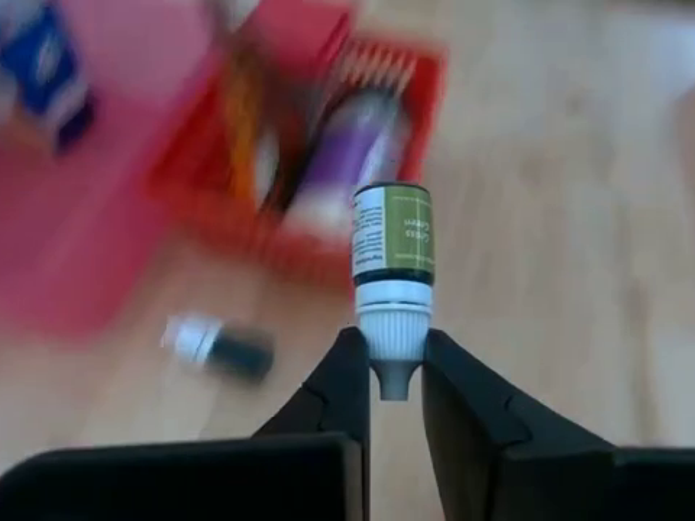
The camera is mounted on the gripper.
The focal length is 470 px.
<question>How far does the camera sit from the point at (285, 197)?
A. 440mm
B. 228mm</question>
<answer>B</answer>
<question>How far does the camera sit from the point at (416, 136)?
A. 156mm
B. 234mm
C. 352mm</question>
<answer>B</answer>
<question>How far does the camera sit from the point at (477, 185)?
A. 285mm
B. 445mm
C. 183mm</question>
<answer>A</answer>
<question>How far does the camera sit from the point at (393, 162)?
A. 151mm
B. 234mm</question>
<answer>B</answer>
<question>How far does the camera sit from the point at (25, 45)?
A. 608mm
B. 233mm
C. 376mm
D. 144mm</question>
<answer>B</answer>
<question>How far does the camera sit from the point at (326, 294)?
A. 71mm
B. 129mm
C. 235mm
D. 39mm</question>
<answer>C</answer>
